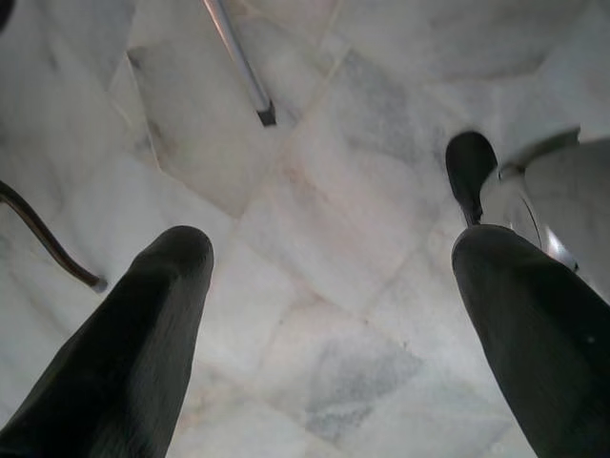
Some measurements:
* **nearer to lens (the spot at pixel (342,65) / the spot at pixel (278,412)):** The spot at pixel (342,65).
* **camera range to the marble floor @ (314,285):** 63.5 cm.
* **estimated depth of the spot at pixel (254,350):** 68.0 cm.
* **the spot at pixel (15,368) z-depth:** 83.4 cm.
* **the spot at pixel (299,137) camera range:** 58.8 cm.
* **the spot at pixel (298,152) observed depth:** 59.3 cm.
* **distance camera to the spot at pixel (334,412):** 67.8 cm.
